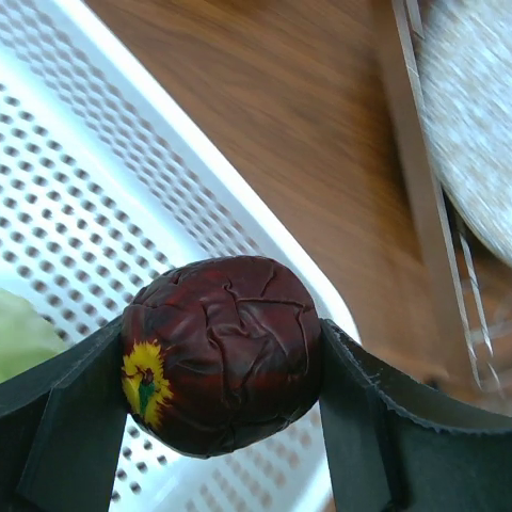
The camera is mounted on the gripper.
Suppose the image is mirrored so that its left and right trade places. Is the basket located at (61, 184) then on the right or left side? Right.
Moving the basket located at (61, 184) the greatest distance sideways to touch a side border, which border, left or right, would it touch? Right.
